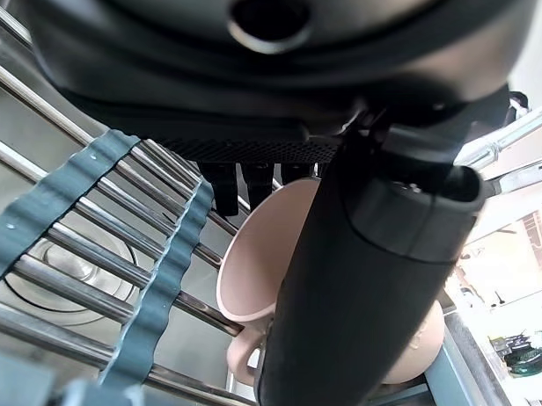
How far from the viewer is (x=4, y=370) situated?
10.5 cm

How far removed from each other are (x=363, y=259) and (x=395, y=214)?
0.045ft

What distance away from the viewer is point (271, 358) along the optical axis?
9.5 cm

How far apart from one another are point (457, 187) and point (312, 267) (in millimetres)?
39

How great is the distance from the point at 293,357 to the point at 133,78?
87mm

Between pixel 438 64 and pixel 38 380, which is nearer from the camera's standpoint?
pixel 438 64

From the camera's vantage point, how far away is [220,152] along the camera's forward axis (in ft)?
0.29

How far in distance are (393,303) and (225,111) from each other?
0.06 meters

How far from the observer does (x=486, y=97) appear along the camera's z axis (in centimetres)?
5.1

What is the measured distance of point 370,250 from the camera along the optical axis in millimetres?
60

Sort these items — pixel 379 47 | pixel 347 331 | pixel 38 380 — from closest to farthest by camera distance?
pixel 379 47
pixel 347 331
pixel 38 380

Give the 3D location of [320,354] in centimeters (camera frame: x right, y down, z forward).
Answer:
(1.5, 4.6, 7.8)

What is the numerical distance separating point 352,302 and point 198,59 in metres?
0.07

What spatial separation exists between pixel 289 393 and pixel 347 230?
2.64 inches

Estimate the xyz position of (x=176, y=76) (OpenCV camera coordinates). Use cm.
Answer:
(-1.8, -2.3, 5.1)

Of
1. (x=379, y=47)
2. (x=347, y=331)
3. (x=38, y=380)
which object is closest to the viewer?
(x=379, y=47)

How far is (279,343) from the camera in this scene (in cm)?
8.8

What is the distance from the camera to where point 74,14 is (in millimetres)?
43

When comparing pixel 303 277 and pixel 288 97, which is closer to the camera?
pixel 288 97

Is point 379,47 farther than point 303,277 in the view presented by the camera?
No

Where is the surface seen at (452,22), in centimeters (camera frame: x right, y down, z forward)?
(2.8, -2.8, 4.0)

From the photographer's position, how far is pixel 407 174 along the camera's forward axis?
5.7 centimetres

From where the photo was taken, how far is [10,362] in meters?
0.11
